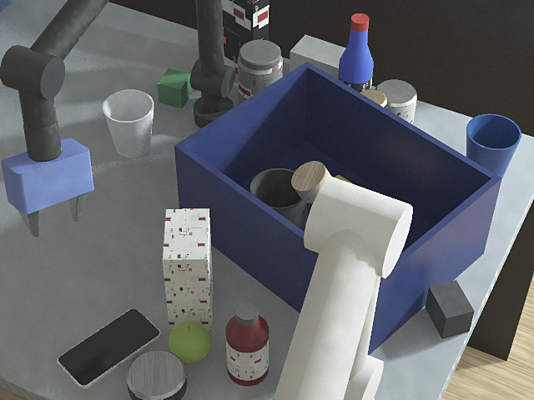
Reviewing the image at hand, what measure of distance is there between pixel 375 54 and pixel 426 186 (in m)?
0.579

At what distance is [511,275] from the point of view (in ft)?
7.742

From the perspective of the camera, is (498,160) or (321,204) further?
(498,160)

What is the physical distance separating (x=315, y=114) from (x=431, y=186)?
0.254 m

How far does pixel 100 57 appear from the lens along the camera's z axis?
1.974 metres

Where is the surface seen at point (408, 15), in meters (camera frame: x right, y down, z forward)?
(0.285, -0.372, 2.016)

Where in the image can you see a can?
(157, 377)

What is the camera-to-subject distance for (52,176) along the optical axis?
1337 mm

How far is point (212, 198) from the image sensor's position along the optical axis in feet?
5.067

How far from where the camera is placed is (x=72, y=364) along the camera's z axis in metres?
1.453

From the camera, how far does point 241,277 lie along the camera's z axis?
158.1 centimetres

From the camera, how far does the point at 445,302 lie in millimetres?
1485

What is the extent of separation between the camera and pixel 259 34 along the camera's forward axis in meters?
1.840

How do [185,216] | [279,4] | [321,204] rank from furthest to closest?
1. [279,4]
2. [185,216]
3. [321,204]

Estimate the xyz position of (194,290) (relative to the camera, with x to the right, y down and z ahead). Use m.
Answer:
(-0.103, 0.129, 1.428)

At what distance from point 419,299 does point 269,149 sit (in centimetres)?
39.6

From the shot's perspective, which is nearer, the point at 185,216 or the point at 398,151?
the point at 185,216

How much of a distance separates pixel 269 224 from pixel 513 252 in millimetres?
1025

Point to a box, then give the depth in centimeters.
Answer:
(188,267), 139.2 centimeters
